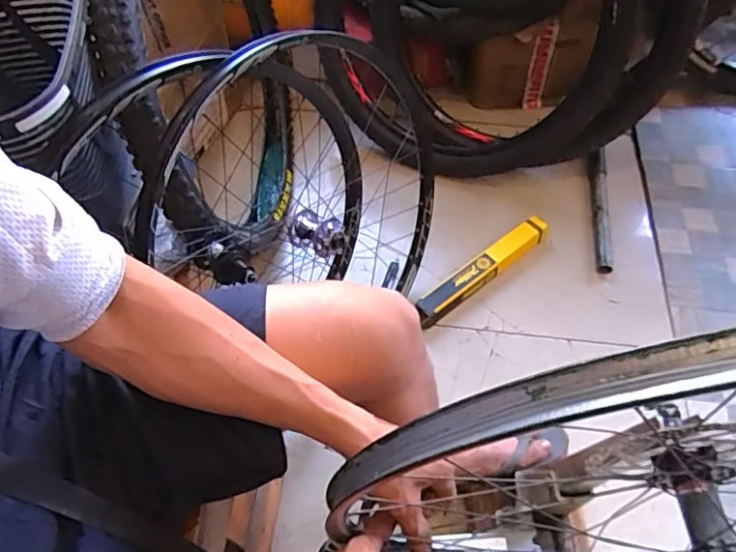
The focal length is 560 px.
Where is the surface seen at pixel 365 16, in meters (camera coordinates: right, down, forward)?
(-0.007, -0.639, 1.376)

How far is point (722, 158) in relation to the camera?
135.6cm

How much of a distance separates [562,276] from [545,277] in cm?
3.4

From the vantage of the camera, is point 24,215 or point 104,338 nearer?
point 24,215

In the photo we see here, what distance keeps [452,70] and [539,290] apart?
2.069 feet

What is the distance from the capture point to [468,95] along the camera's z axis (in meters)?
1.479

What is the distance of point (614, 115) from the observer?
3.815 ft

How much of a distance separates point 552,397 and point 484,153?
3.624ft

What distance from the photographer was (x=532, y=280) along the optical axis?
1177 mm

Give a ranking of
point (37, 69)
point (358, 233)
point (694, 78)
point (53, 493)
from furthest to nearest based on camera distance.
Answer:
point (694, 78)
point (358, 233)
point (37, 69)
point (53, 493)

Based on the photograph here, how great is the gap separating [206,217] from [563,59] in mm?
1024

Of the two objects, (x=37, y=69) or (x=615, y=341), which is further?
(x=615, y=341)

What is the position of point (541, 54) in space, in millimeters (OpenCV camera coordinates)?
(415, -530, 1342)

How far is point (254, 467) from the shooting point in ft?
1.719

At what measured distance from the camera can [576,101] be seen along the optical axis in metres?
1.180

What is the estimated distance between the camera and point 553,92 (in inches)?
58.15

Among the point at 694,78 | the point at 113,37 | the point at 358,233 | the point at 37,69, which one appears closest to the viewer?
the point at 113,37

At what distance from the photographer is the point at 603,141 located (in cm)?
119.1

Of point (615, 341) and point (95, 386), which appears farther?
point (615, 341)

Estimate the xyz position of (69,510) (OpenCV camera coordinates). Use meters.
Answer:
(-0.235, 0.185, 0.437)

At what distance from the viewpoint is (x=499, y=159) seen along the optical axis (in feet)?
4.188

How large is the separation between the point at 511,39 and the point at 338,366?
1.067 meters

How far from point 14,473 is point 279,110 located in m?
1.039
